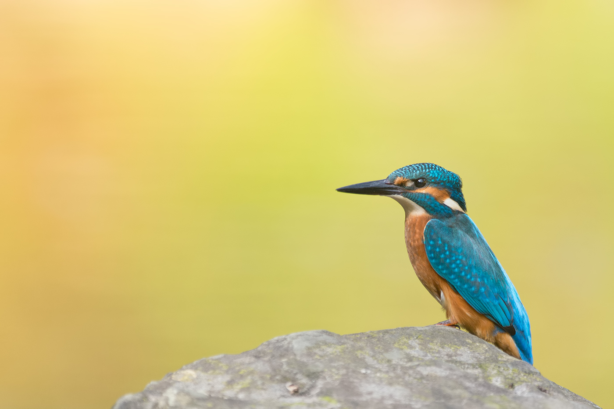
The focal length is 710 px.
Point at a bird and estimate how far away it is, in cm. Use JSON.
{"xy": [454, 257], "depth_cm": 38.3}
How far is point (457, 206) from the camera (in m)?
0.406
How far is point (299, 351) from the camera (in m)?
0.309
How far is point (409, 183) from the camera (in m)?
0.397
